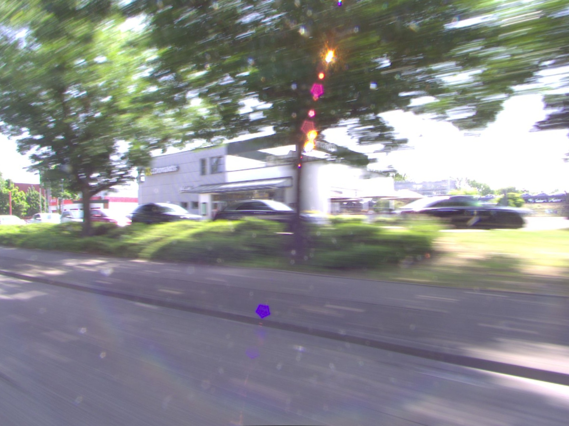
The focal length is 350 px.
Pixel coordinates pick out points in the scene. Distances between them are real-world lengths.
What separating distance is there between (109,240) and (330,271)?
31.2ft

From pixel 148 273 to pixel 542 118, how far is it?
9.24 m

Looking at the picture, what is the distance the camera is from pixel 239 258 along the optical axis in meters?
10.2

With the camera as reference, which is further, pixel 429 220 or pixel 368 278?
pixel 429 220

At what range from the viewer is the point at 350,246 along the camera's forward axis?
10407 mm

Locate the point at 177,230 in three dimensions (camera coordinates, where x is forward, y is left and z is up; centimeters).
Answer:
(1326, 407, -64)

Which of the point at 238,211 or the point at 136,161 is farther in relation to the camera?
the point at 136,161

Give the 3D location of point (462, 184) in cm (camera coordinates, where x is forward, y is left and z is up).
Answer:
(5178, -2619, 399)

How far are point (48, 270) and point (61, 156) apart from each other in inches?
346

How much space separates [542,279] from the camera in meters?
6.91

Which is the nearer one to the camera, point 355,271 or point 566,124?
point 566,124

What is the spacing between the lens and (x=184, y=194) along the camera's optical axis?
37718mm

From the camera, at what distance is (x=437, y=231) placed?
11494mm

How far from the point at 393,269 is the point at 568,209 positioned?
825 centimetres

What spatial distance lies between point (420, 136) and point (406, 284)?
14.8 ft

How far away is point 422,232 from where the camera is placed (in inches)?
409

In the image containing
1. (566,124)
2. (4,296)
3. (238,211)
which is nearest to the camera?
(566,124)

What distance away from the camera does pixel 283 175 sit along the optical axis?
98.9 feet

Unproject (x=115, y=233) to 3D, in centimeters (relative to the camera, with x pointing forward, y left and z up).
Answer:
(1588, 773, -91)

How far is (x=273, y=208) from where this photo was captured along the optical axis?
14.2 m

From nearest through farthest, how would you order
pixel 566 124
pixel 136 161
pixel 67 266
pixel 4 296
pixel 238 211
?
pixel 566 124 < pixel 4 296 < pixel 67 266 < pixel 238 211 < pixel 136 161

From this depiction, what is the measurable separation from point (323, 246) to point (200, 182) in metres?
27.4

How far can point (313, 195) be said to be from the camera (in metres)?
28.4
